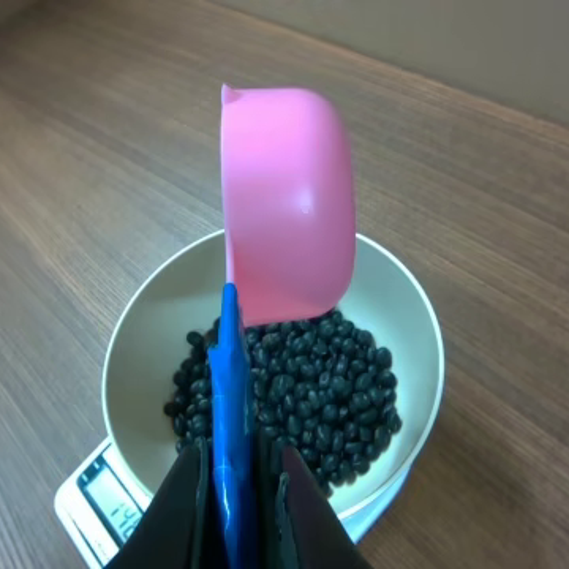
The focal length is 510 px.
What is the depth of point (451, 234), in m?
0.381
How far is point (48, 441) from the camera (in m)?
0.367
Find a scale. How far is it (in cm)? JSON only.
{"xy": [100, 503], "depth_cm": 31.7}
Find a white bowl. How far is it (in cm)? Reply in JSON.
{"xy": [174, 307], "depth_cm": 31.0}
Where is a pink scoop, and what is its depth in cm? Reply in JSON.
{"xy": [286, 155], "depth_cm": 12.1}
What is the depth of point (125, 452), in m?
0.244
